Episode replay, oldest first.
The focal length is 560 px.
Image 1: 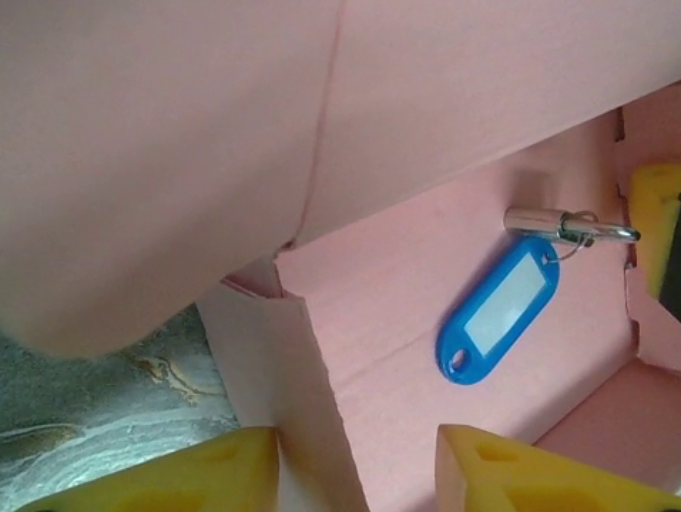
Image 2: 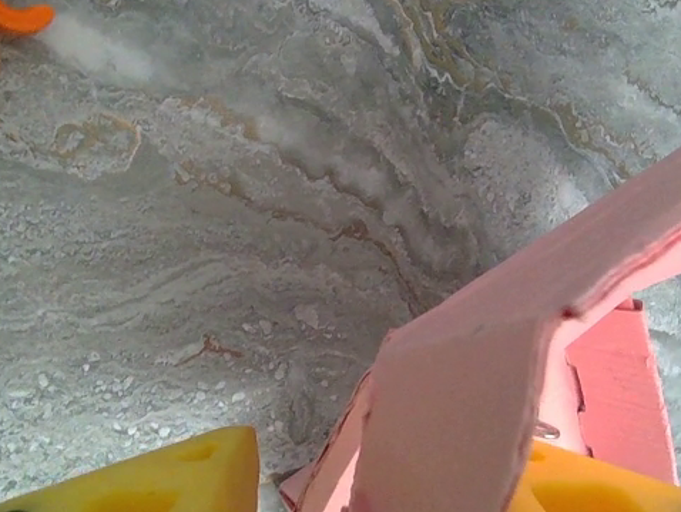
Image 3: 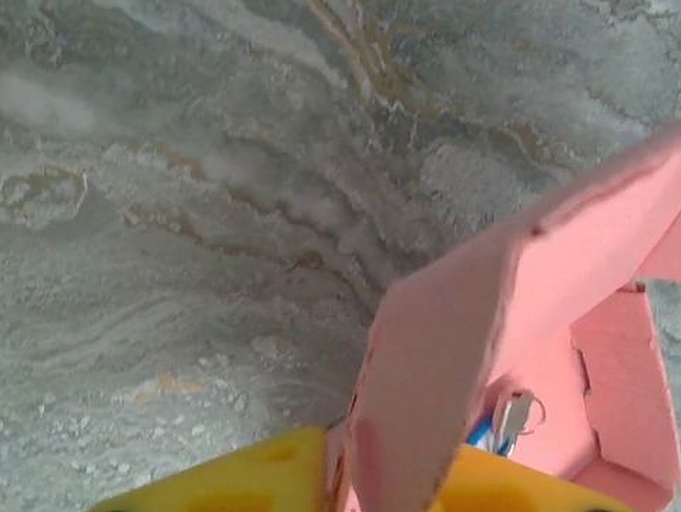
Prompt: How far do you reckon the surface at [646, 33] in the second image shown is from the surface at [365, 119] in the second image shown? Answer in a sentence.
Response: In the real scene, the surface at [646, 33] in the second image shown and the surface at [365, 119] in the second image shown are separated by 17.3 cm, point to point.

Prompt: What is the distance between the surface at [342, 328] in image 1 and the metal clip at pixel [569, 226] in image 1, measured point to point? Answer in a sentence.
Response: distance from the surface at [342, 328] in image 1 to the metal clip at pixel [569, 226] in image 1 is roughly 6.5 cm

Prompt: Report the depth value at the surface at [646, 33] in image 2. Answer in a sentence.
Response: Measured from the camera, the surface at [646, 33] in image 2 is 27.1 cm away.

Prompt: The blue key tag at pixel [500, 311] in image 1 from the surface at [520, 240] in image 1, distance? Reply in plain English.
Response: Straight-line distance, the blue key tag at pixel [500, 311] in image 1 to the surface at [520, 240] in image 1: 2.1 cm.

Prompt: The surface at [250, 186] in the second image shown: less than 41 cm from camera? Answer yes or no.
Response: yes

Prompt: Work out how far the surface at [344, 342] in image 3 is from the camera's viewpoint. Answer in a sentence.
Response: The z-distance from the camera to the surface at [344, 342] in image 3 is 21.1 cm.

